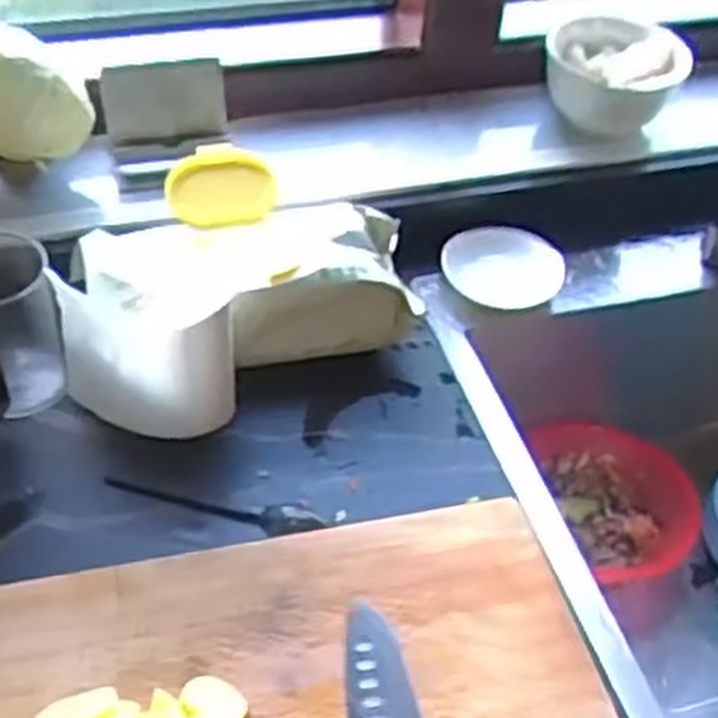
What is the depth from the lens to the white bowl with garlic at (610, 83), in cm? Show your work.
Opposite edges: (545, 71), (692, 71)
Real span across the line of sight ≈ 13.6 cm
Span in pixels = 692 − 545 = 147 px
Focal length ≈ 1000 px
Distance = focal length × real span / span in pixels = 1000 × 13.6 / 147 = 92.5 cm
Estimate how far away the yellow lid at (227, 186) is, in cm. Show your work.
Opposite edges: (164, 186), (277, 186)
Real span across the line of sight ≈ 8.9 cm
Span in pixels = 277 − 164 = 113 px
Distance = focal length × real span / span in pixels = 1000 × 8.9 / 113 = 78.8 cm
